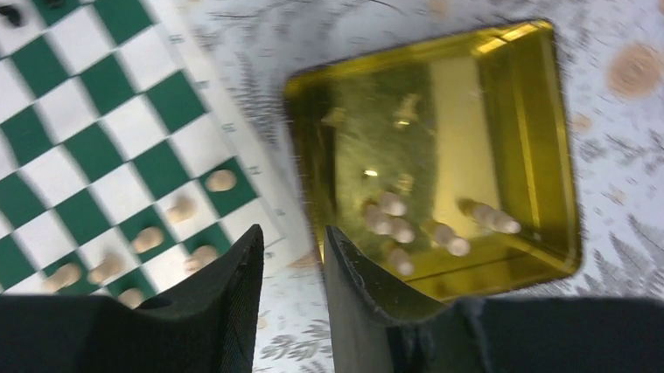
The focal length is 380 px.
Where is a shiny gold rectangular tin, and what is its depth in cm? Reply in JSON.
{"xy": [428, 120], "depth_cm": 28.0}
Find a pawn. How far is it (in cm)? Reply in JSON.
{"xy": [67, 273], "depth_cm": 29.2}
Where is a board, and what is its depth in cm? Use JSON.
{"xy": [85, 127], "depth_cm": 28.3}
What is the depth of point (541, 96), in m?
0.251
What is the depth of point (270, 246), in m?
0.297
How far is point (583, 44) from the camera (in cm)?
27.6
